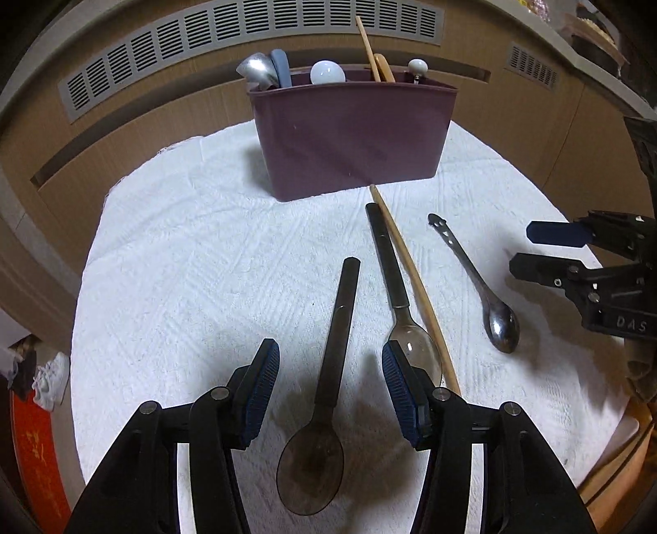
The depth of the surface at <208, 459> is 4.7 centimeters.
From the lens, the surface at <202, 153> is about 27.8 centimeters away.
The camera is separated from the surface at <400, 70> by 19.8 centimeters.
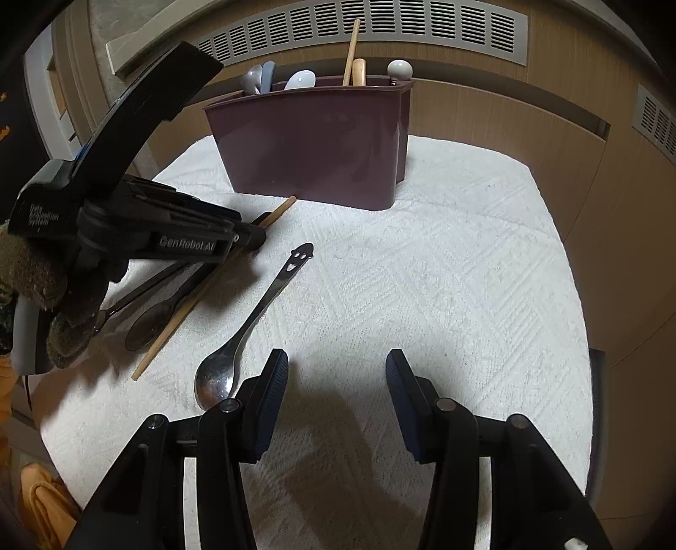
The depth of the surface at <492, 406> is 10.8 centimeters.
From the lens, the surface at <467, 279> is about 15.9 centimeters away.
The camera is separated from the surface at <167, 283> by 18.6 centimeters.
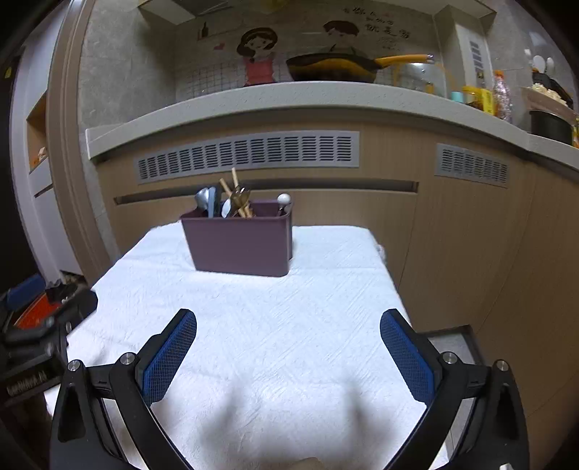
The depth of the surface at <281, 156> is 45.2 centimeters.
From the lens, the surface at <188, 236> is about 35.2 centimeters away.
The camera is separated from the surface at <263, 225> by 31.8 centimeters.
